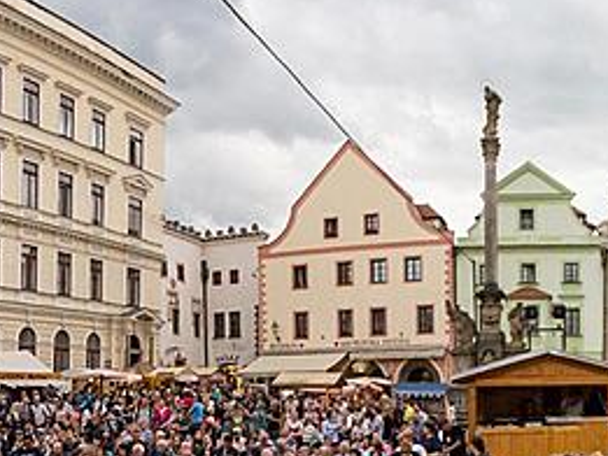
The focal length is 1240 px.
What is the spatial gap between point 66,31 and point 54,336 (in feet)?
40.8

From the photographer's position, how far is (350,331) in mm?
56091

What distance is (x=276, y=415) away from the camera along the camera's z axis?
3344cm

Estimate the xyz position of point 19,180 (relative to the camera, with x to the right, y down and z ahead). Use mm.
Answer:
(-10462, -1782, 50242)

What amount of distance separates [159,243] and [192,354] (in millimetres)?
14762

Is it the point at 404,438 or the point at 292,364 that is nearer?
the point at 404,438

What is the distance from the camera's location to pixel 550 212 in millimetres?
54401

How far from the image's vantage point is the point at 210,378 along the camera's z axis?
51.6 metres

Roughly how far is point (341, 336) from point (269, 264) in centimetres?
527

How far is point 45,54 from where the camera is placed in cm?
5194

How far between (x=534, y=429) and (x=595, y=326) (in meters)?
30.5

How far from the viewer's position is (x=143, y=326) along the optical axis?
56.5m

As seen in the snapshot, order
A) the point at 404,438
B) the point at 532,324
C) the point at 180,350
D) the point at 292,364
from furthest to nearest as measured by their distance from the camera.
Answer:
the point at 180,350
the point at 292,364
the point at 532,324
the point at 404,438

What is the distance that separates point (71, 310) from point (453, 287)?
1560cm

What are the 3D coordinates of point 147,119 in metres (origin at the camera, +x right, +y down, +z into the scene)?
(-6.88, -4.93, 59.58)

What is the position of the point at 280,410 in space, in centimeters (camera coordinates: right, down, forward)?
(-56, 497, 3447)

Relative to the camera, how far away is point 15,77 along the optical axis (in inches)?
1980

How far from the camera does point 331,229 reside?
188 feet

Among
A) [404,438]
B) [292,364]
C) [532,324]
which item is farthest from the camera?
[292,364]

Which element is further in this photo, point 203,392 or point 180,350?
point 180,350

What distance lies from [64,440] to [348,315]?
3120 cm

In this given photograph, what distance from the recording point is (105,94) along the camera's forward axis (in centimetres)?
5616

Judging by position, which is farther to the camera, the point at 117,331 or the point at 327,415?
the point at 117,331
